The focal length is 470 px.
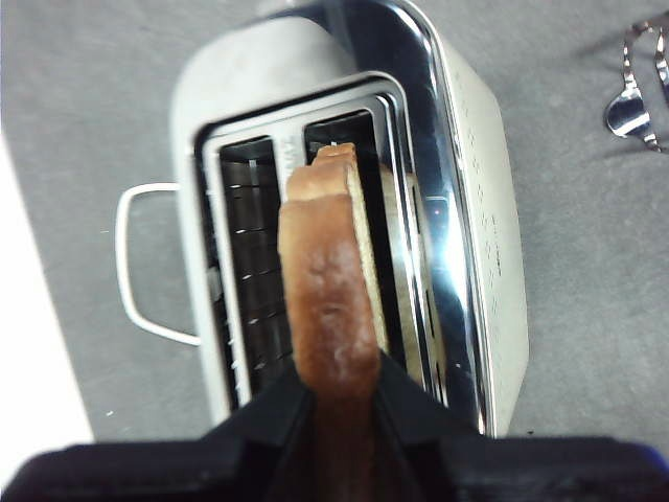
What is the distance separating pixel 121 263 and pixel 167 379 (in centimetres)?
14.3

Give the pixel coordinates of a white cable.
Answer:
(122, 247)

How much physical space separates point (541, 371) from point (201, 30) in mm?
432

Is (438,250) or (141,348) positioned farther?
(141,348)

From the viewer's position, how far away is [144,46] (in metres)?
0.497

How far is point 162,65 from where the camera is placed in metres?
0.489

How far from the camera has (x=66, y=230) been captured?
58.7 centimetres

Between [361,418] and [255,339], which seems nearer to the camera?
[361,418]

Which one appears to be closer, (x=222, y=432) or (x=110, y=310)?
(x=222, y=432)

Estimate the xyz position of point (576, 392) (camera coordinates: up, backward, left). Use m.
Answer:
(-0.103, -0.349, -0.171)

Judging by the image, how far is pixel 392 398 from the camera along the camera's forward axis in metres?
0.093

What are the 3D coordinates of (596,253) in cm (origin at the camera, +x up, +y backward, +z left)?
(-0.1, -33.4, -17.8)

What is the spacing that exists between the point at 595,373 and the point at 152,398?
46.3cm

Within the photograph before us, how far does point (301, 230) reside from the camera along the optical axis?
0.102 m

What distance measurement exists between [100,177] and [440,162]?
47.7cm

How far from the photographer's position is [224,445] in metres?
0.066

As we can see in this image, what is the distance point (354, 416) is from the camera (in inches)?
3.81

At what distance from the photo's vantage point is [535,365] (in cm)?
36.0
